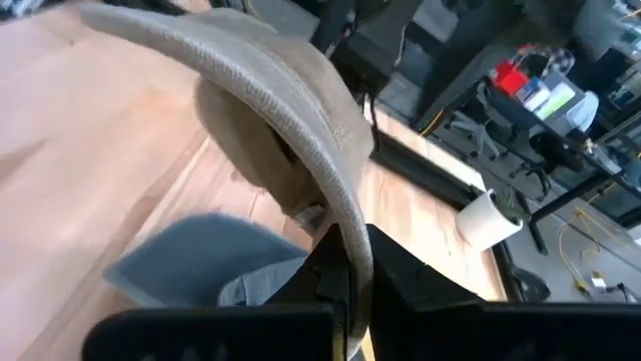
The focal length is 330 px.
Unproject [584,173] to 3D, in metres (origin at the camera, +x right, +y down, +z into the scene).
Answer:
(2.488, -0.073, 3.096)

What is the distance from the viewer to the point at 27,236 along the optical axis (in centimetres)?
23.1

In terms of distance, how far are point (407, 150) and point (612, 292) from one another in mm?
3451

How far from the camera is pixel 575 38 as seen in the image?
0.16 meters

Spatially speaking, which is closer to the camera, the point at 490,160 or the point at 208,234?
the point at 208,234

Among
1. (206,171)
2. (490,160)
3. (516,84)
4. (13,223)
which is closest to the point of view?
(13,223)

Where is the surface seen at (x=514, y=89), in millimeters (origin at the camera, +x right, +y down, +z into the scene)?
(1200, -587, 2057)

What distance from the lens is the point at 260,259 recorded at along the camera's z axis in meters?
0.30

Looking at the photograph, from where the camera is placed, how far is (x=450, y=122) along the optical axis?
11.276ft

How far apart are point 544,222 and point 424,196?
3.26 meters

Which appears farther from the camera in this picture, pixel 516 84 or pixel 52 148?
pixel 516 84

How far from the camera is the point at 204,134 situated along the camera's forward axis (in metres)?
0.39

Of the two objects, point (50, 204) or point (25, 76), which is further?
point (25, 76)

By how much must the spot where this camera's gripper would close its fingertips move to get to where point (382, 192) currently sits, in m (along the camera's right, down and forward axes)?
(0.076, -0.002, 0.396)

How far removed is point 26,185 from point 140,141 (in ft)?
0.33

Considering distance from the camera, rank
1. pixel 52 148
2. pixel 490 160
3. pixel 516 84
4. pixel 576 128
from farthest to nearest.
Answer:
pixel 490 160, pixel 576 128, pixel 516 84, pixel 52 148

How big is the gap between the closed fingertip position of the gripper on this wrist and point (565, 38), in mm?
146

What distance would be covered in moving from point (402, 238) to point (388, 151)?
17.8cm

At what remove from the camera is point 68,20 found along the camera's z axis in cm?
38.1

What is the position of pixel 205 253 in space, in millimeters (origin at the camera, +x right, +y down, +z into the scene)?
(-102, 61, 274)

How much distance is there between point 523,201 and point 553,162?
58.8cm

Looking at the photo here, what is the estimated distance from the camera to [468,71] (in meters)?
0.17

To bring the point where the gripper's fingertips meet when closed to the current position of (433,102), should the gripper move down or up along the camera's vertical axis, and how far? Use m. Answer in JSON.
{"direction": "up", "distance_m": 0.062}

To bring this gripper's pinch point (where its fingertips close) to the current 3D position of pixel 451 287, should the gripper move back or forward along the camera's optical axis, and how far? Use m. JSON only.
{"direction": "back", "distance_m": 0.044}

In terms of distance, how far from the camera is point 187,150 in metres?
0.36

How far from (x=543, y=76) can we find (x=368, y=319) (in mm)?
2671

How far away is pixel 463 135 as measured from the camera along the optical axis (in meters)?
3.48
